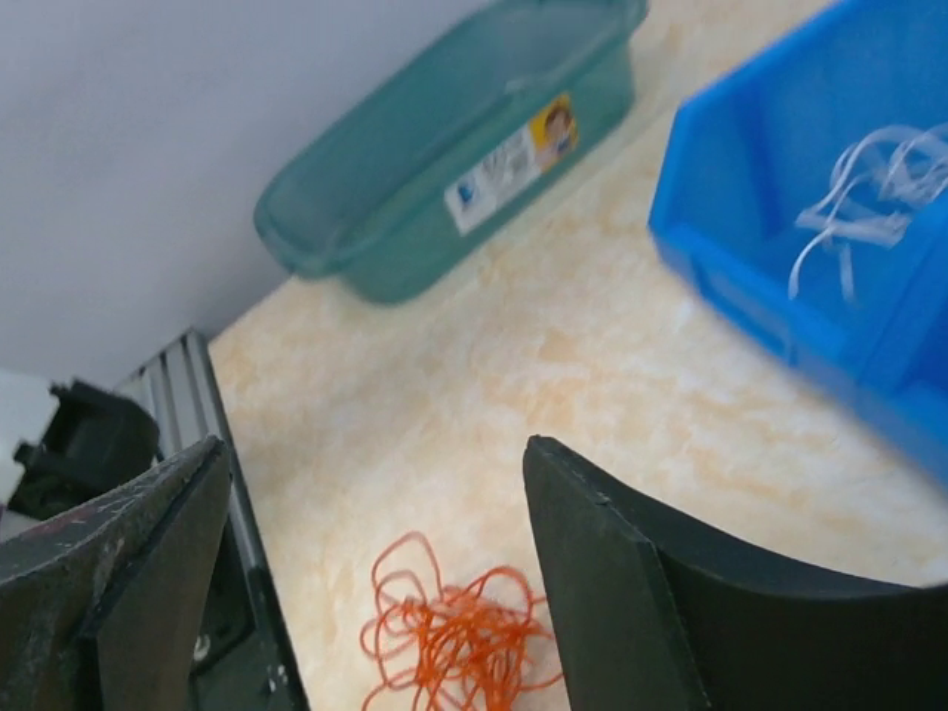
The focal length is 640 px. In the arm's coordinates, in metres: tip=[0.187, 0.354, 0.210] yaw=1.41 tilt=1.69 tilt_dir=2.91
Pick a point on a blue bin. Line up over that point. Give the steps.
Blue bin: pixel (888, 62)
Going straight down, the gripper lands: below the picture
Gap right in the picture ≈ 0.236 m
Gap up in the picture ≈ 0.255 m
Picture right, in the arm's axes = (cos(yaw), sin(yaw)) = (cos(1.41), sin(1.41)) = (0.160, 0.987)
Picture up, in the arm's axes = (-sin(yaw), cos(yaw)) = (-0.987, 0.160)
Move = gap right · picture right + gap up · picture up = 0.236 · (0.160, 0.987) + 0.255 · (-0.987, 0.160) = (-0.214, 0.274) m
Target = tip + move = (0.187, 0.354) + (-0.214, 0.274) = (-0.027, 0.628) m
Length of the move = √((-0.214)² + 0.274²) = 0.348 m
Lined up already (within 0.02 m)? 0.348 ≥ 0.02, so no
